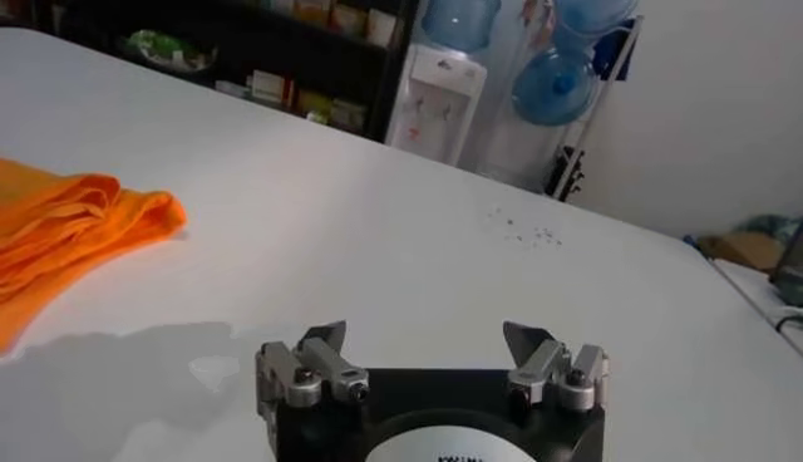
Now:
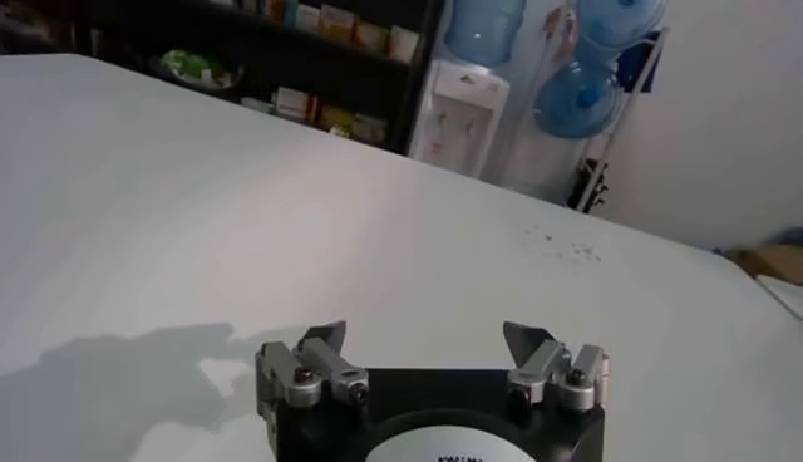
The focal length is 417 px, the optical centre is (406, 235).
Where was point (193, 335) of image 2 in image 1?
[131, 318]
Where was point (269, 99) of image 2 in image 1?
[244, 83]
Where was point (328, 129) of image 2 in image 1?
[304, 115]
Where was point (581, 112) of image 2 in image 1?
[558, 99]
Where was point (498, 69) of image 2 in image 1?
[476, 55]
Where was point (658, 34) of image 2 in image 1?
[633, 22]
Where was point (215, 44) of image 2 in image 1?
[187, 24]
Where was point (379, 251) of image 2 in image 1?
[336, 234]
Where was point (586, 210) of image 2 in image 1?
[562, 197]
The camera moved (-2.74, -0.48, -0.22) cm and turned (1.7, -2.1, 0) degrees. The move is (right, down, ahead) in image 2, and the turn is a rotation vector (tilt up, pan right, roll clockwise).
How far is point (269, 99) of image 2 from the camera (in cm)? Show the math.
Same point in image 1: (244, 83)
Lens distortion: small
With the camera's turn undone = (244, 83) rotated by (-1.7, 2.1, 0) degrees = (263, 99)
Shift in x = 263 - 269 = -6 px, too small to triangulate
Depth by eye ≈ 195.7 cm
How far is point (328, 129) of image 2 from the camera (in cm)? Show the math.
Same point in image 1: (304, 115)
Lens distortion: small
With the camera's turn undone = (304, 115) rotated by (-1.7, 2.1, 0) degrees = (321, 129)
Shift in x = 321 - 328 = -7 px, too small to triangulate
Depth by eye ≈ 184.0 cm
